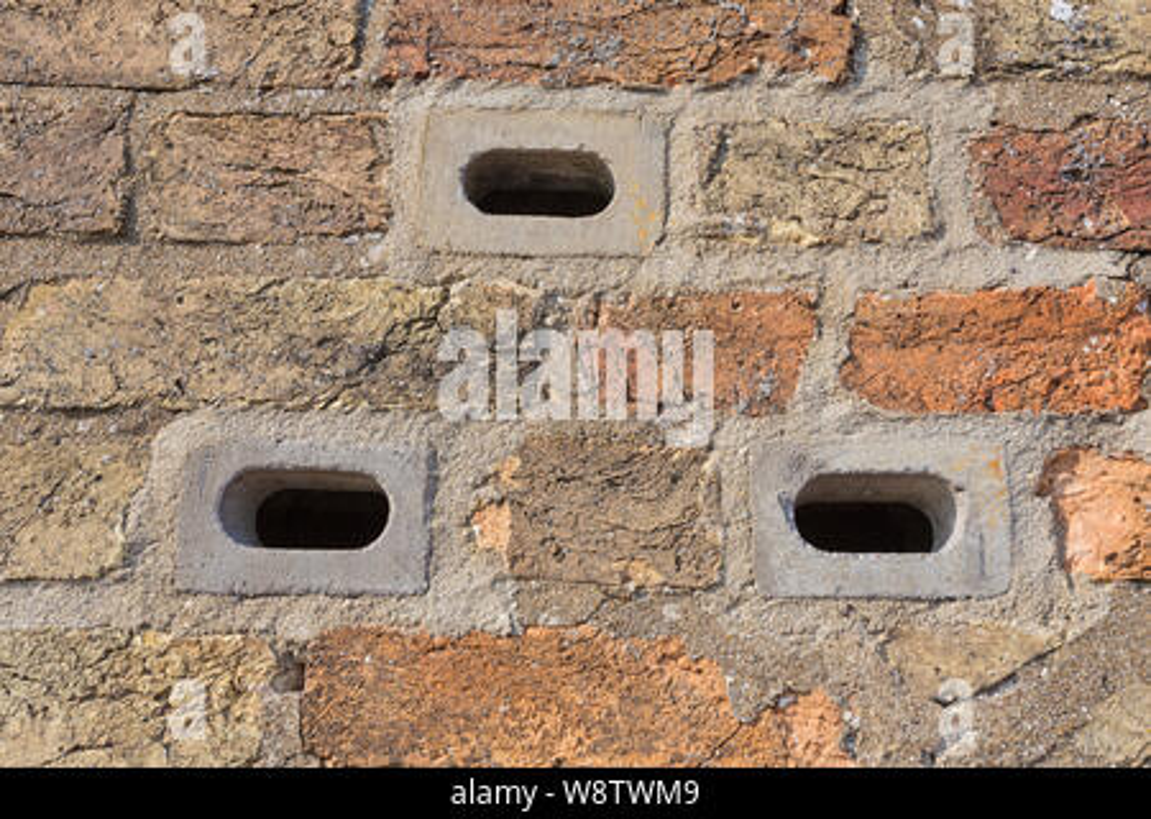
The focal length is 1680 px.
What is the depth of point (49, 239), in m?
0.70
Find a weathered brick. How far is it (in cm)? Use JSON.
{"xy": [543, 707], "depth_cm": 66.2}
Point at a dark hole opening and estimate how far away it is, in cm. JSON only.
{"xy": [538, 182], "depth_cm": 73.9}
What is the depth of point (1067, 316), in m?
0.69
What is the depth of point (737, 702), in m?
0.66
